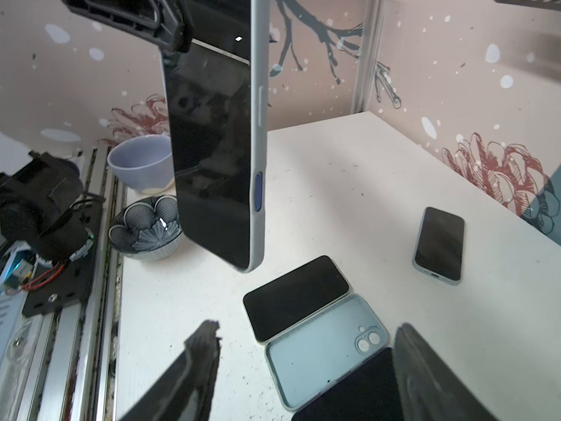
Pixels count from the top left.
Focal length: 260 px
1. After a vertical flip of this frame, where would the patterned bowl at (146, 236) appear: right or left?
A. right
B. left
B
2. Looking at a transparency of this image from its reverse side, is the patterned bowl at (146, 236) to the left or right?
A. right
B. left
A
